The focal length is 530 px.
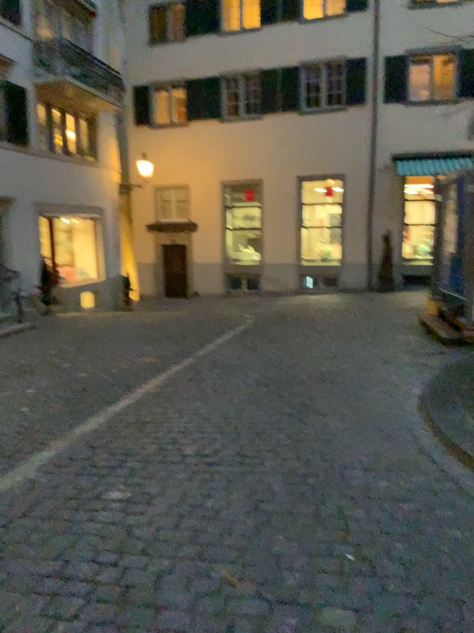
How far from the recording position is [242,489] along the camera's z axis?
305 cm

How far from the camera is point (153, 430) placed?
163 inches

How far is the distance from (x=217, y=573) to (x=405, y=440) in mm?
1944

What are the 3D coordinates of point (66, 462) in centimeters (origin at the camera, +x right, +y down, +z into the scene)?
(-114, 103, 354)

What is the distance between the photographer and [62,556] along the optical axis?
242 cm

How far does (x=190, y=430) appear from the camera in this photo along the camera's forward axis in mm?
4102

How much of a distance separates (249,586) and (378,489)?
1.14 m

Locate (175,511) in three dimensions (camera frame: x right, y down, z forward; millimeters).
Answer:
(-324, 1077, 2805)

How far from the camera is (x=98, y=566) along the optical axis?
233 centimetres

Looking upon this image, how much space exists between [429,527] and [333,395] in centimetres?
224

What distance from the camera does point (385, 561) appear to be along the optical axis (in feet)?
7.62

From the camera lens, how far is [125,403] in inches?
194

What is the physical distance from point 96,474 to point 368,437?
1895mm

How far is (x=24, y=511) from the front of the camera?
2.86 metres

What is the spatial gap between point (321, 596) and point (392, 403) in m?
2.64

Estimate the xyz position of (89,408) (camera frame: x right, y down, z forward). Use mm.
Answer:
(-1348, 901, 4820)

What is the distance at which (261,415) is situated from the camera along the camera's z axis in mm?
4395
